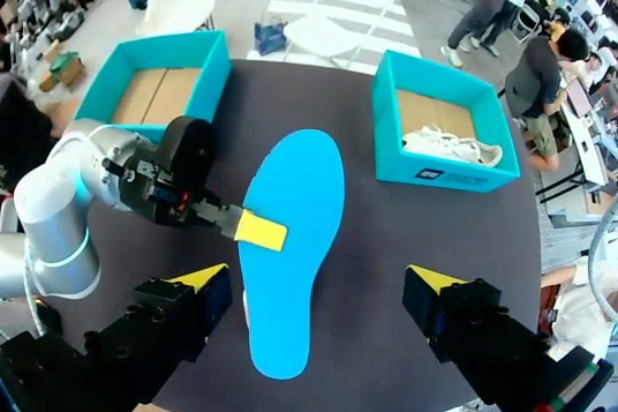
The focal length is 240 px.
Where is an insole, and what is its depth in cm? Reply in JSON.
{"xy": [289, 242], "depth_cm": 20.2}
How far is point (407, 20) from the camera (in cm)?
216.1
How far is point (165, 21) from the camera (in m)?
1.136
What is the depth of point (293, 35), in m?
1.156
